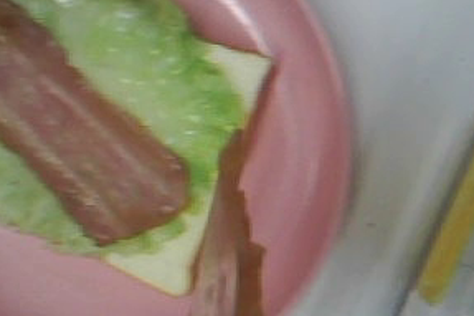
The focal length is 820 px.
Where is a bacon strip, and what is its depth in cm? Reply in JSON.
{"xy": [116, 177], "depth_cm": 32.4}
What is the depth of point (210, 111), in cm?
33.0
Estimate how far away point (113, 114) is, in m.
0.326
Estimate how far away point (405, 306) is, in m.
0.364
